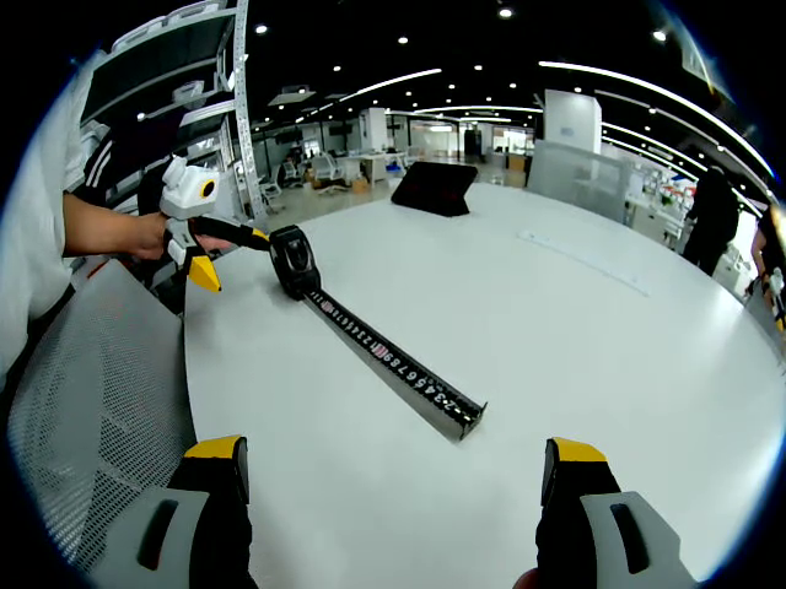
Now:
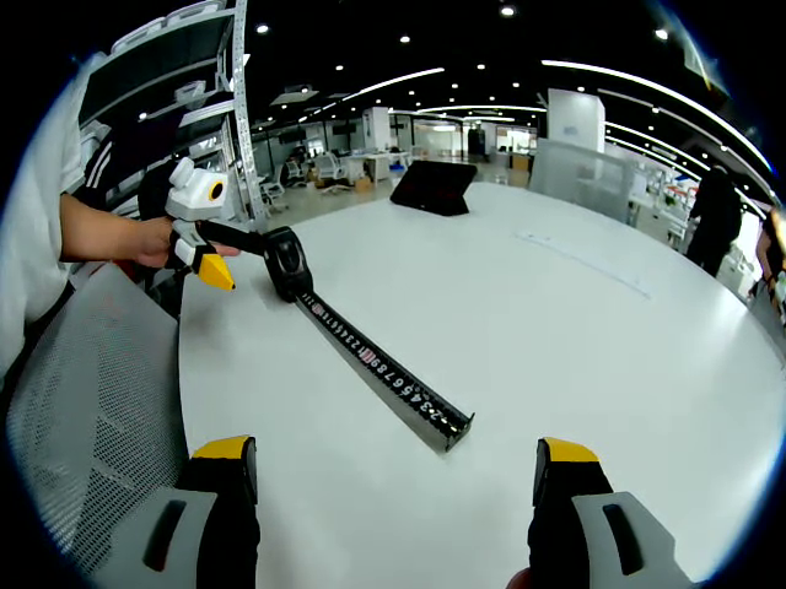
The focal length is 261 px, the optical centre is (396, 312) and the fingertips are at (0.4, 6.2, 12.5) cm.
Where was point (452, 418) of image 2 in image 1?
[466, 408]
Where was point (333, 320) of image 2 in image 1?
[343, 317]
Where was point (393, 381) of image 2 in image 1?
[407, 374]
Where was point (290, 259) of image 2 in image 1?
[299, 257]
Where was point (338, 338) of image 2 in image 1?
[349, 334]
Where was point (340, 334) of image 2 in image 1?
[351, 330]
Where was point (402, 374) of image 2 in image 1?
[415, 368]
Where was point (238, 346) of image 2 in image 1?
[245, 344]
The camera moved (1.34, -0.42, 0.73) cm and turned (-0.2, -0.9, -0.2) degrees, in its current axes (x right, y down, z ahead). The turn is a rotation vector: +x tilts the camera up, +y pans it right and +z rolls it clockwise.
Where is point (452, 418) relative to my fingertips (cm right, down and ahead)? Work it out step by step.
Match in image 1: (466, 408)
Lens distortion: small
Without the rotation = (466, 408) rotated by (0.2, 0.9, 0.2) degrees = (470, 408)
Parallax in x = 470 - 452 = 18 px
Pixels from centre = 470 - 396 = 74 px
Depth = (focal length × move right - pixels from centre × move ahead) / parallax = (261 × 1.34 - 74 × 0.73) / 18 = (349.74 - 54.02) / 18 = 295.72 / 18 = 16.4 cm
Right of the camera ≈ 3.8 cm
Down from the camera ≈ 7.3 cm
From the fingertips = (right, down, depth) - fingertips = (3.8, 7.3, 16.4) - (0.4, 6.2, 12.5) = (3.4, 1.1, 3.9) cm
Between the fingers? no
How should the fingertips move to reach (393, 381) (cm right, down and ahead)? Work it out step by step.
Match in image 1: (407, 374)
Lens distortion: small
Without the rotation = (407, 374) rotated by (0.2, 0.9, 0.2) degrees = (411, 373)
Parallax in x = 411 - 393 = 18 px
Pixels from centre = 411 - 396 = 15 px
Depth = (focal length × move right - pixels from centre × move ahead) / parallax = (261 × 1.34 - 15 × 0.73) / 18 = (349.74 - 10.95) / 18 = 338.79 / 18 = 18.8 cm
Right of the camera = (x - centre x) × depth / focal length = (393 - 396) × 18.8 / 261 = -0.2 cm
Down from the camera = (y - centre y) × depth / focal length = (381 - 312) × 18.8 / 261 = 5.0 cm
From the fingertips = (right, down, depth) - fingertips = (-0.2, 5.0, 18.8) - (0.4, 6.2, 12.5) = (-0.6, -1.2, 6.3) cm
Between the fingers? no
